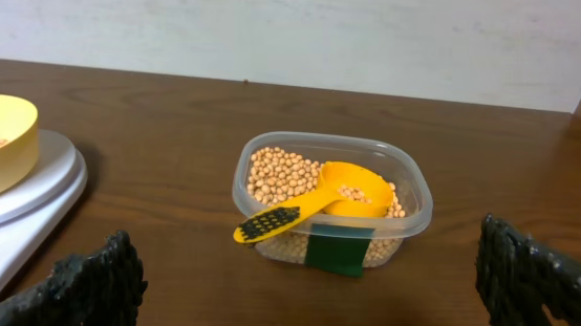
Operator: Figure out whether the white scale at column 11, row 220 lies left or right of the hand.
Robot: I'm going with left.
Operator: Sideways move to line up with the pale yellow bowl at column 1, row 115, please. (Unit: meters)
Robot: My estimate is 0.274 meters to the left.
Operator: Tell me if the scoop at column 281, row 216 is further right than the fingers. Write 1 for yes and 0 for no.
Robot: 0
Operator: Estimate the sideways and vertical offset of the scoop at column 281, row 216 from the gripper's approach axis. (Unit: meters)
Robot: The sideways and vertical offset from the gripper's axis to the scoop at column 281, row 216 is 0.011 meters to the left and 0.069 meters down.
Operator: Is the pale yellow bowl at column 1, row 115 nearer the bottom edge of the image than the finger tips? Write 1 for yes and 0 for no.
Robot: 0.
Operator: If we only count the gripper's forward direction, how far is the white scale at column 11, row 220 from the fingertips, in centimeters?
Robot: The white scale at column 11, row 220: 14.3 centimeters.
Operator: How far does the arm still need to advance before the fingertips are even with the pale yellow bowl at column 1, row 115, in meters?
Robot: The pale yellow bowl at column 1, row 115: 0.217 meters.
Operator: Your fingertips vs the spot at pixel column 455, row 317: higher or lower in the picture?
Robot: In the picture, the fingertips appear higher than the spot at pixel column 455, row 317.
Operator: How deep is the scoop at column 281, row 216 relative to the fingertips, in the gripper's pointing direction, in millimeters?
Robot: 112 millimeters more.
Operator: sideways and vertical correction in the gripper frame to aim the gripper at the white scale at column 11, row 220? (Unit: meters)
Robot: It's 0.229 meters to the left and 0.099 meters down in the gripper's frame.
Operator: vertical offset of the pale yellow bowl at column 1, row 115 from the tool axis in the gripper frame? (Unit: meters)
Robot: Move 0.038 meters down.
